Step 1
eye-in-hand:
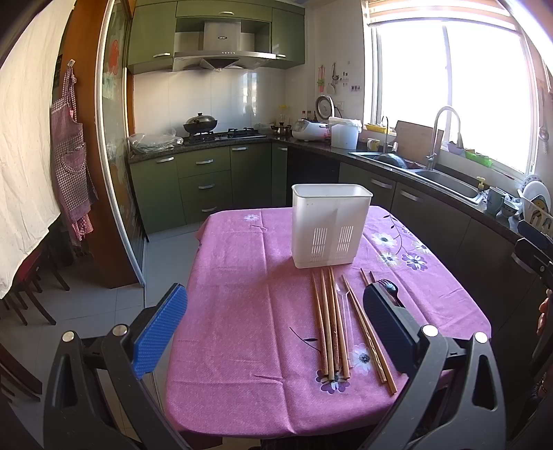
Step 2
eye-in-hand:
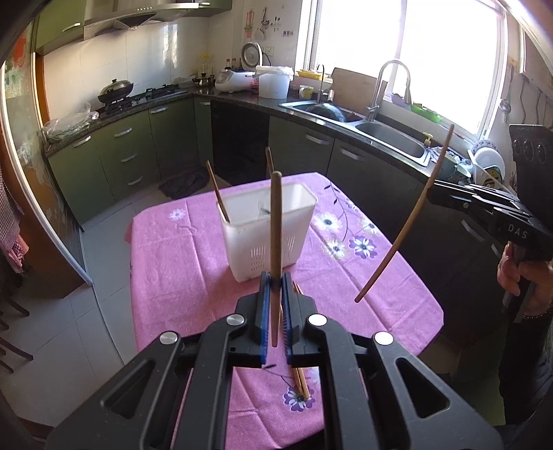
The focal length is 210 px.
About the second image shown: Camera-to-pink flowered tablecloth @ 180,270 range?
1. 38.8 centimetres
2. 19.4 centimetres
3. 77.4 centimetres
1
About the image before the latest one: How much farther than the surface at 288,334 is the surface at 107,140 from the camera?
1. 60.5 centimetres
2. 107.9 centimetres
1
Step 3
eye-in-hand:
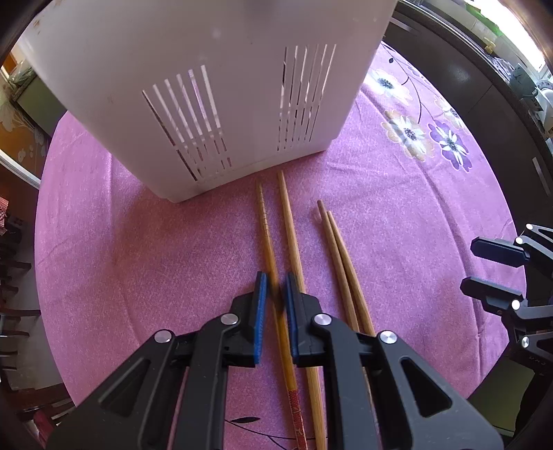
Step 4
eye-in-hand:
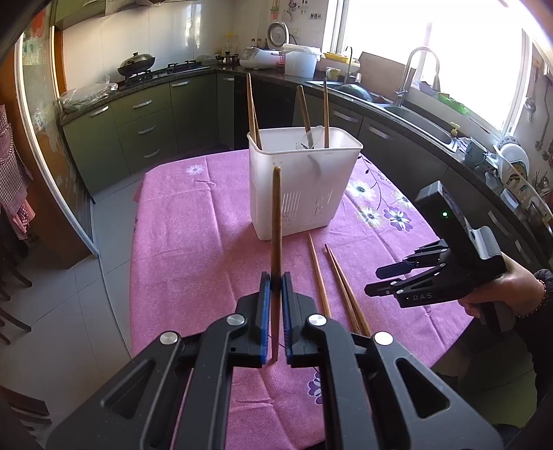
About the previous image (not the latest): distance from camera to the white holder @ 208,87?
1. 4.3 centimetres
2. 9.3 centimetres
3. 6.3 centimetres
3
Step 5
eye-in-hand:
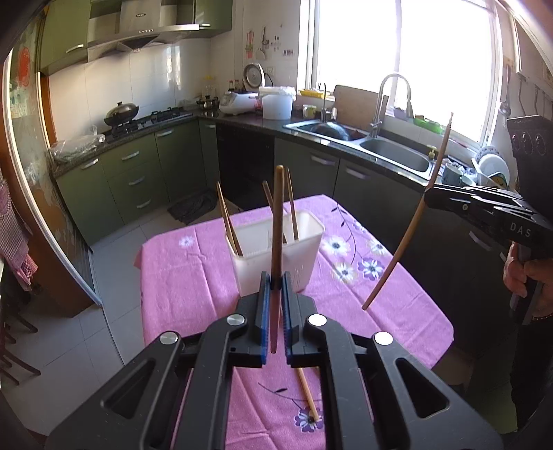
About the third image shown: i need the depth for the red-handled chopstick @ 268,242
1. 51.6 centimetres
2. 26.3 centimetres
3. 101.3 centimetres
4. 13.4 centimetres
4
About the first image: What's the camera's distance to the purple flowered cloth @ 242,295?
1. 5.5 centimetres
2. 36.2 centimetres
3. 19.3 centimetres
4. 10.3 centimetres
2
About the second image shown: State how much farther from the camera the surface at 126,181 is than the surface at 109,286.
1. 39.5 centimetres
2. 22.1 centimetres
1
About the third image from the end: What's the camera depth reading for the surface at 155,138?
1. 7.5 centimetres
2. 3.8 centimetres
1
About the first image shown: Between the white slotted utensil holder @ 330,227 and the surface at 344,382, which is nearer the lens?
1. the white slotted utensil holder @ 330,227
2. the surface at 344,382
2
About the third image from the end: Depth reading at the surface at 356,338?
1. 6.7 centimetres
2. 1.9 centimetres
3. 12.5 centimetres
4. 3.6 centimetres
1
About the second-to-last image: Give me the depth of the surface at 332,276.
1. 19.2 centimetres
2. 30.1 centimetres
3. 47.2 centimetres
2
